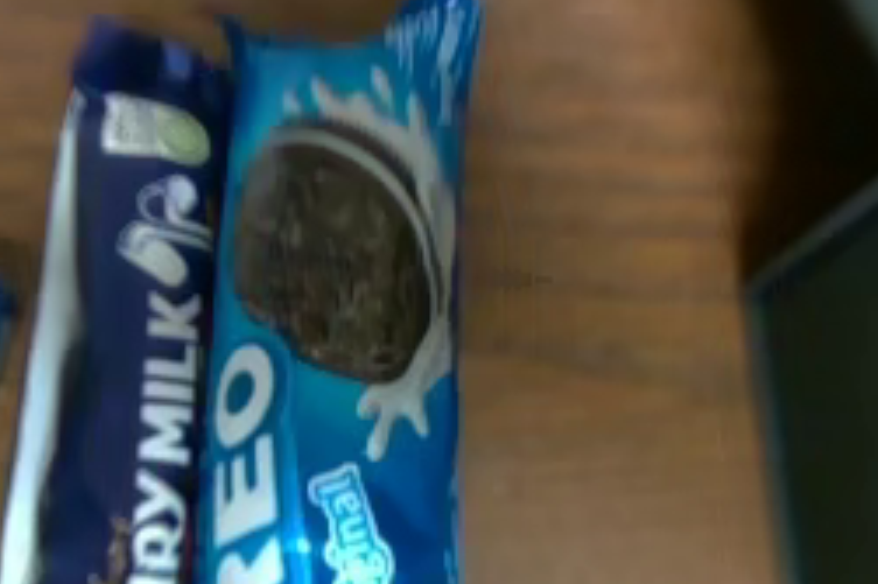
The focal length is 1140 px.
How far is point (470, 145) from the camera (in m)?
0.247
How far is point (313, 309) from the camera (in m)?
0.194
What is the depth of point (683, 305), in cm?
24.9
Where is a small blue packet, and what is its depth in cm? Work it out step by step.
Position in the image: (92, 571)
Edge pixels: (23, 424), (197, 437)
Apparent span = sqrt((197 - 23)^2 + (437 - 424)^2) = 174 px
Physical span: about 3.2 cm
Depth = focal length * physical span / apparent span = 1140 * 3.2 / 174 = 21.0 cm
